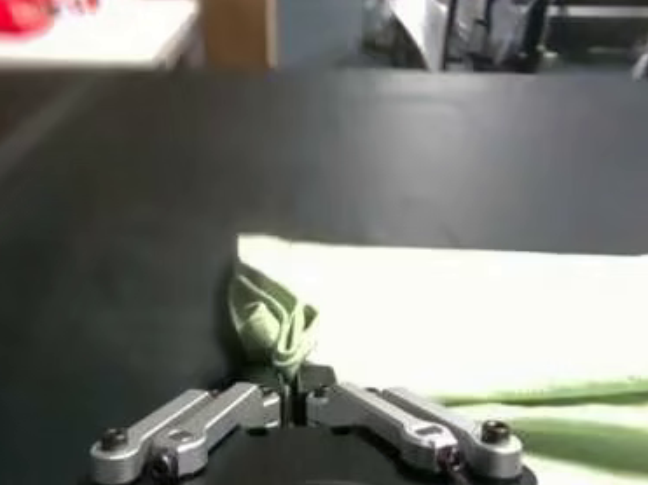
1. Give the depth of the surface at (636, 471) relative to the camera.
approximately 0.24 metres
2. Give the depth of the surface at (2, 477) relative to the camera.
approximately 0.19 metres
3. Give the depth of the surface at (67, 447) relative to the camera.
approximately 0.20 metres
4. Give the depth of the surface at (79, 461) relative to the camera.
approximately 0.19 metres
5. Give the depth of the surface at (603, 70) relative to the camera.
approximately 3.52 metres
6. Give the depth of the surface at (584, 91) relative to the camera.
approximately 0.56 metres
